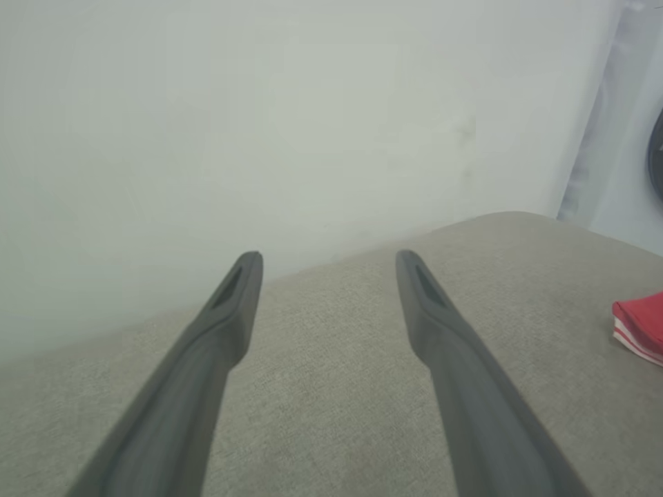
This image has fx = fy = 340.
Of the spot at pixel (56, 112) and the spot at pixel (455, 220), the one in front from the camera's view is the spot at pixel (56, 112).
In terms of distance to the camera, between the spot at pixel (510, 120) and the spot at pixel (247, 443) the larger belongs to the spot at pixel (510, 120).
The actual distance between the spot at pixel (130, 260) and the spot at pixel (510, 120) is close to 78.0 cm.
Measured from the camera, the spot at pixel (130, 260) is 44.9 cm away.
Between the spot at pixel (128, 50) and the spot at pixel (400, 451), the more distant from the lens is the spot at pixel (128, 50).
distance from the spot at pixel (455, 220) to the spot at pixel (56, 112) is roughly 71.1 cm
